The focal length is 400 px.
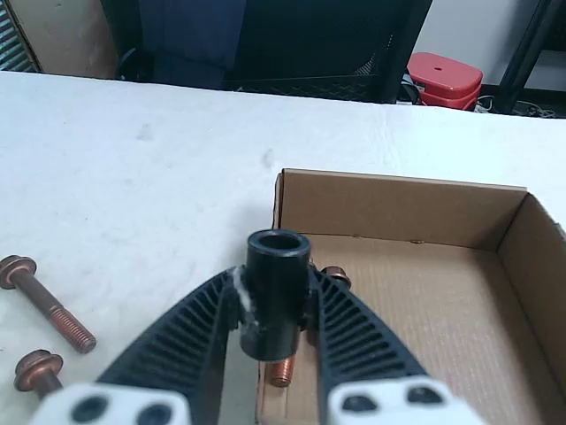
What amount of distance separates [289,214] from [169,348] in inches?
8.55

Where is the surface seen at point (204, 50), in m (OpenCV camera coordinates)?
(-0.125, -0.236, 0.580)

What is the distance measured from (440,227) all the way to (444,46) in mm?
1841

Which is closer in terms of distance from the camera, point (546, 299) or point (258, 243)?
point (258, 243)

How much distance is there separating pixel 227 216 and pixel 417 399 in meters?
0.269

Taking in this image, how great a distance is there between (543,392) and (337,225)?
0.556 feet

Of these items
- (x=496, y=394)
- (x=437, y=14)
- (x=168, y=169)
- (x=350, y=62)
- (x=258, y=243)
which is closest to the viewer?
(x=258, y=243)

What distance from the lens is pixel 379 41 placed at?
747mm

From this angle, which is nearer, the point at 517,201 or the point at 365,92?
the point at 517,201

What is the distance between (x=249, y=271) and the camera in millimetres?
123

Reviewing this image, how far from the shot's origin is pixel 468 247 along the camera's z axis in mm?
324

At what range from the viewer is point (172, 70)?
0.605 m

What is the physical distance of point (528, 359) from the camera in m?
0.257

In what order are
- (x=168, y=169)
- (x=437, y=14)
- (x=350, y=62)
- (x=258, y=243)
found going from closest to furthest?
(x=258, y=243), (x=168, y=169), (x=350, y=62), (x=437, y=14)

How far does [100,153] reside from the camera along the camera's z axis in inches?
15.05

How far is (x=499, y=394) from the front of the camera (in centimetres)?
23.8

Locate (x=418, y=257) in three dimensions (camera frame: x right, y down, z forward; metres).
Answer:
(0.100, 0.035, 0.313)

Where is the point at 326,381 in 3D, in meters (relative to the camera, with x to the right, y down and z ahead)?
(0.007, 0.035, 0.083)

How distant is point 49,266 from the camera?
0.913 ft

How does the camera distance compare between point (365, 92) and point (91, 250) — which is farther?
point (365, 92)

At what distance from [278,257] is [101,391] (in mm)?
55

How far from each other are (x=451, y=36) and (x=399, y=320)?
6.273 ft

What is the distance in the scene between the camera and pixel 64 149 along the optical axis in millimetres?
383
